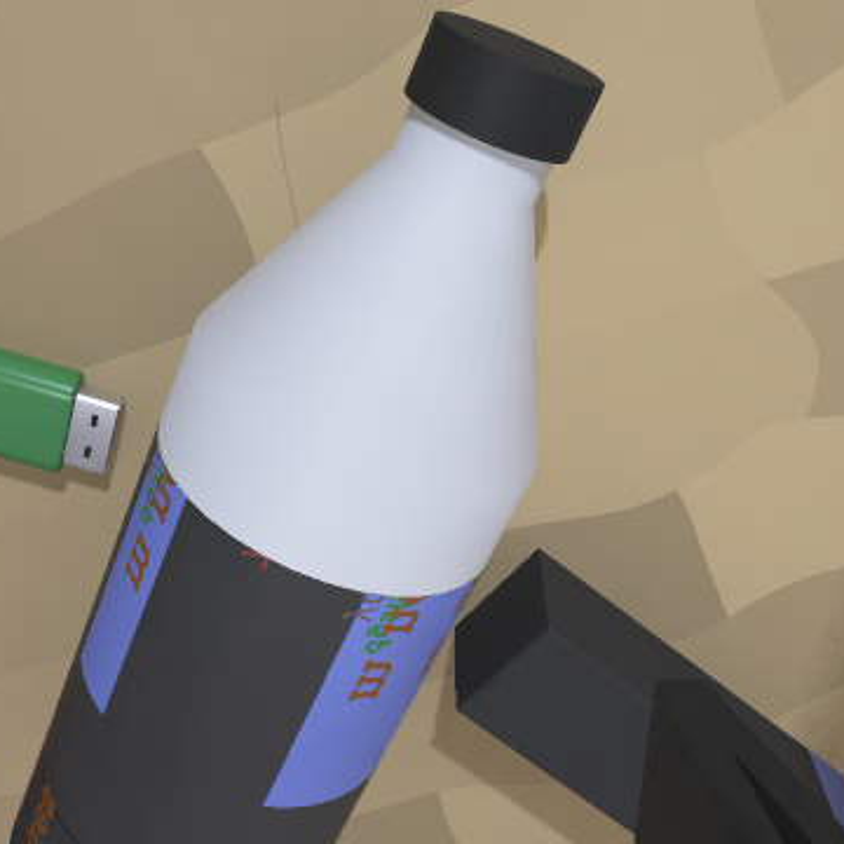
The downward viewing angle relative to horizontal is 64°.
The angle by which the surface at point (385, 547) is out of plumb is 73°.
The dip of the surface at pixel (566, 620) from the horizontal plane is 90°.
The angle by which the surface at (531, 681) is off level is 0°.
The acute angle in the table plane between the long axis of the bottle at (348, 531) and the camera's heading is 21°.
